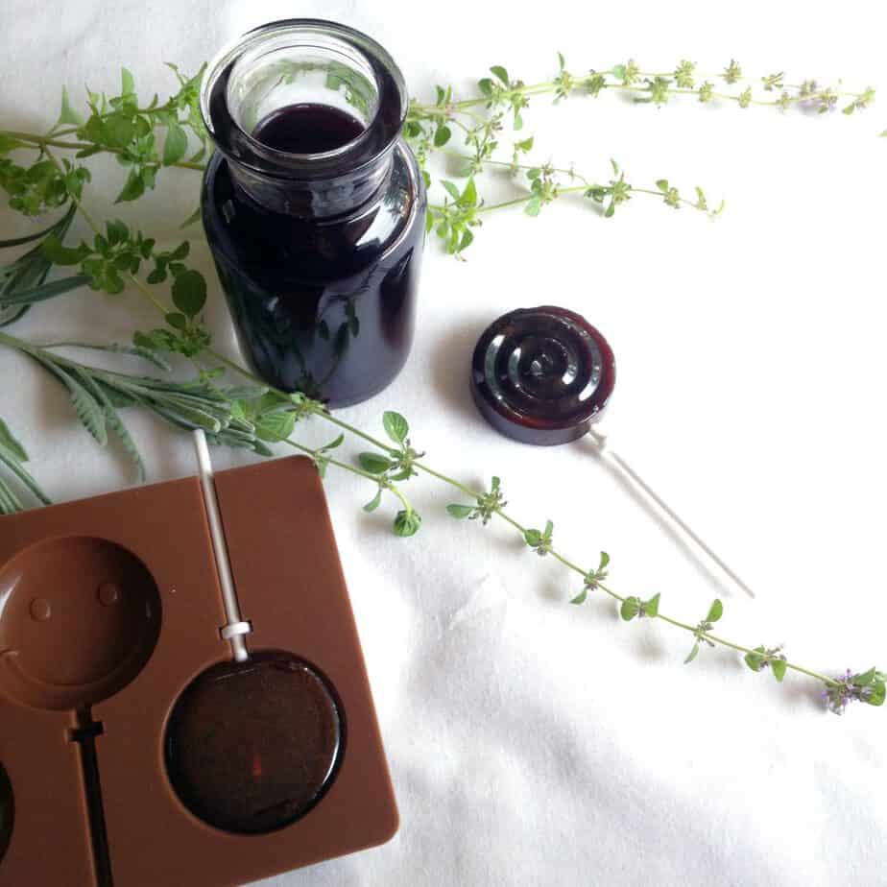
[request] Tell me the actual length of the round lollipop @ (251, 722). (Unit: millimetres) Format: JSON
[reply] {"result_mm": 99}
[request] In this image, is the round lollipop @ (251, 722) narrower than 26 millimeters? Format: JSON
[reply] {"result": false}
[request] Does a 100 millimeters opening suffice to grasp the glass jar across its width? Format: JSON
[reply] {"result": true}
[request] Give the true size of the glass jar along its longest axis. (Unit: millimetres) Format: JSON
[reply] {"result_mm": 91}
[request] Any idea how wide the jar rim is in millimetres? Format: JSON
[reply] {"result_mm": 45}
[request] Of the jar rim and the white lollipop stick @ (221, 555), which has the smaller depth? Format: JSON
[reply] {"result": "jar rim"}
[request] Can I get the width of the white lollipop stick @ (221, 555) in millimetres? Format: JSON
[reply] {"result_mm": 3}
